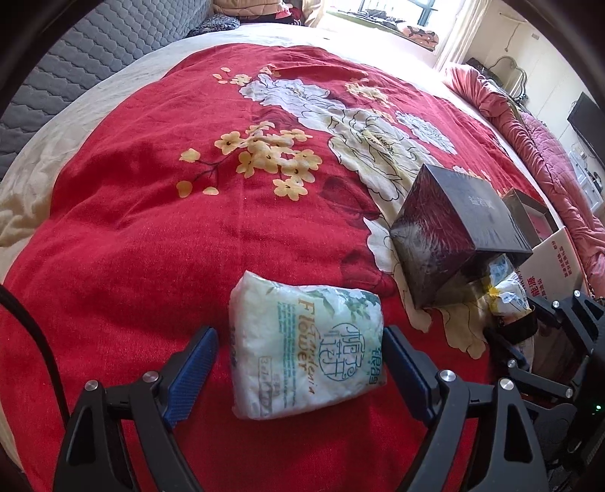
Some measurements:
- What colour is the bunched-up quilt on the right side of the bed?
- The bunched-up quilt is pink.
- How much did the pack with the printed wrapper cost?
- I can't tell what it cost, as no price can be made out in the photo.
- Distance from camera to the spot at pixel <453, 322>: does it exceed 8 cm?
- Yes.
- Depth to the black box at <454, 235>, please. Measure in cm.
- 10.6 cm.
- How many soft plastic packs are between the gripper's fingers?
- There is one pack between the gripper's fingers.
